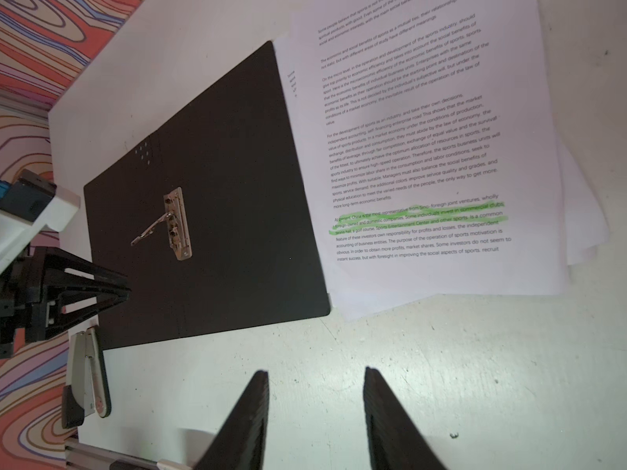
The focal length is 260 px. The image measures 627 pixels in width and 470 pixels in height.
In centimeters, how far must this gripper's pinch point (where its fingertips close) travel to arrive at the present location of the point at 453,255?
17.9

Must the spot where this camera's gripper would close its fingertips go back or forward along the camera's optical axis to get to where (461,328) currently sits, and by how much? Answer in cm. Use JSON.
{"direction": "forward", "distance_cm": 12.7}

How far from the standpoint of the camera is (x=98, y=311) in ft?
0.97

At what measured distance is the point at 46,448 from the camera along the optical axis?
0.55 m

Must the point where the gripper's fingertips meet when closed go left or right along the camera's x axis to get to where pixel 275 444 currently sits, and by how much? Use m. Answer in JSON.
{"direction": "left", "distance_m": 0.043}

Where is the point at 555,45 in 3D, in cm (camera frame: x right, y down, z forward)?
(17.7, -13.0, 19.3)

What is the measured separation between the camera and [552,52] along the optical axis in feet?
0.64

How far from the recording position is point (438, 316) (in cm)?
23.0

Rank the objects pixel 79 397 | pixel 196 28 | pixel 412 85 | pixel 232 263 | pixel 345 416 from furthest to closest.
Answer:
1. pixel 79 397
2. pixel 196 28
3. pixel 232 263
4. pixel 345 416
5. pixel 412 85

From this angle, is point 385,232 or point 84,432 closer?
point 385,232

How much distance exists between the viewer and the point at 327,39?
0.28 m

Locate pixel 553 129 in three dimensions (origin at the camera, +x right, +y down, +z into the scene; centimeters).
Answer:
(17.6, -7.2, 19.3)

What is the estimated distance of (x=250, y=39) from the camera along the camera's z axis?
33.2 cm

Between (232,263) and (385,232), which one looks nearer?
(385,232)

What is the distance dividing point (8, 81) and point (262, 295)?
30.21 inches

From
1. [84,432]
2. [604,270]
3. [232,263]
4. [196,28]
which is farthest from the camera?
[84,432]

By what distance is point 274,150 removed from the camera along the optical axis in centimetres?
31.2

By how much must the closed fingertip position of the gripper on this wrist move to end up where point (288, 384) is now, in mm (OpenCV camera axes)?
(-27, 110, 208)

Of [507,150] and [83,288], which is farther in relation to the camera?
[83,288]

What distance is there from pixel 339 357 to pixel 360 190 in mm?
162

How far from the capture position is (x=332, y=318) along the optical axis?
0.908ft

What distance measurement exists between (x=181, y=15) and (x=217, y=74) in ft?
0.44

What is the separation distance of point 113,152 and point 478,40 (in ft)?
1.88

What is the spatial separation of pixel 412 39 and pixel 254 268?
27.6 centimetres

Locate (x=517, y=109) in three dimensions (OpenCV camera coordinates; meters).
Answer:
(0.158, -0.091, 0.203)

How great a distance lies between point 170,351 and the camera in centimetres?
40.4

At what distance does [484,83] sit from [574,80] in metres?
0.06
